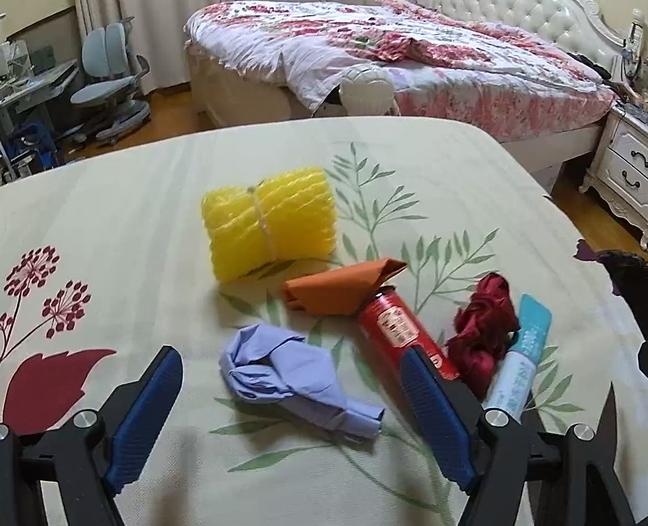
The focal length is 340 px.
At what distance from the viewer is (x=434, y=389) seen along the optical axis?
0.091 meters

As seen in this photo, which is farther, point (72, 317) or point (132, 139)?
point (132, 139)

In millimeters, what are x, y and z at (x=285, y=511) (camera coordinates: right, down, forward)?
(-12, 94, 100)

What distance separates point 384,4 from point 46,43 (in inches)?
101.14

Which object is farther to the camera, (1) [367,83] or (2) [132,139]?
(2) [132,139]

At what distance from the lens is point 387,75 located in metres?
0.477

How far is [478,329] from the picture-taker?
0.442ft

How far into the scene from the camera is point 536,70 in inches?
31.62

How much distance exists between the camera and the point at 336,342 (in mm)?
154

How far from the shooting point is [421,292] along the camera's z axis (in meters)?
0.175

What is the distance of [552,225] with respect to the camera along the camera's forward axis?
0.749 feet

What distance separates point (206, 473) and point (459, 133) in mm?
367

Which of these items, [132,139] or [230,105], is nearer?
[230,105]

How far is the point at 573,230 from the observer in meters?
0.230

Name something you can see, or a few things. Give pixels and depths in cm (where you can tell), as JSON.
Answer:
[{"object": "yellow foam net", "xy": [271, 223]}, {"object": "bed", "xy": [400, 54], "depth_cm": 57.0}, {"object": "orange paper wrap", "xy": [341, 285], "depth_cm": 14.8}, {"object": "red can", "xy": [400, 334], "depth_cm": 13.2}, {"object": "dark red crumpled wrapper", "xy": [483, 331], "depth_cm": 13.4}, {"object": "crumpled lilac glove", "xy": [286, 375], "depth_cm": 12.2}]

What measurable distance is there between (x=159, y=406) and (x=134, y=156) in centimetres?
28.4

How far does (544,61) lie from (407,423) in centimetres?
153.3

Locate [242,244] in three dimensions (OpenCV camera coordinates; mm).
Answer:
(-37, -8, 152)
